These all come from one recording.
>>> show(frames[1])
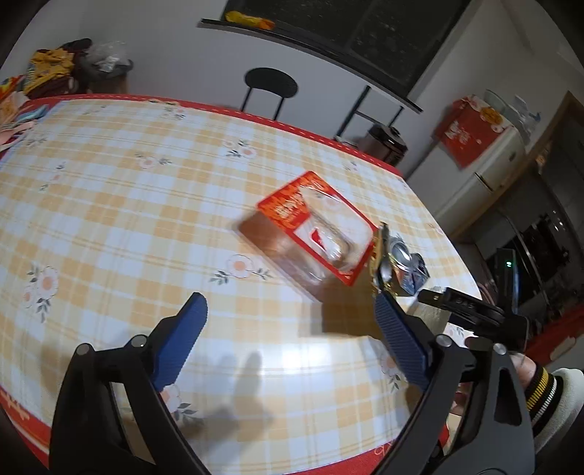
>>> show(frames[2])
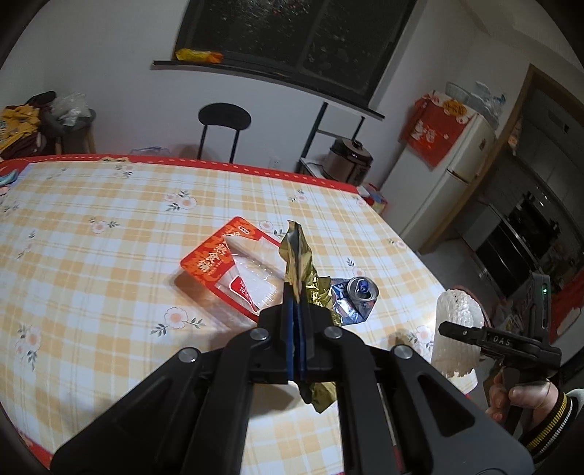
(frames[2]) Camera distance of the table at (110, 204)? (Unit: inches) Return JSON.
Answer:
{"value_in": 12.4}
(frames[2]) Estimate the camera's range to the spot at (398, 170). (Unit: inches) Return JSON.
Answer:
{"value_in": 65.6}
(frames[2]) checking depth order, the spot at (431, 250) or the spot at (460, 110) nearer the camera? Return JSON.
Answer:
{"value": "spot at (460, 110)"}
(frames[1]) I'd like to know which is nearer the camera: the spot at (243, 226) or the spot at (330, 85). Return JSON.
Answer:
{"value": "spot at (243, 226)"}
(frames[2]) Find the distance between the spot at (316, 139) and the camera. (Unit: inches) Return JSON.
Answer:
{"value_in": 57.5}
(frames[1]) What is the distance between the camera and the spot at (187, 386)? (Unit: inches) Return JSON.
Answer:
{"value_in": 5.9}
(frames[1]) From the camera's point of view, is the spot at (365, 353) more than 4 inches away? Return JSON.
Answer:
{"value": true}
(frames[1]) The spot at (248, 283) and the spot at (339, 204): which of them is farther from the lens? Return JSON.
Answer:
{"value": "spot at (339, 204)"}
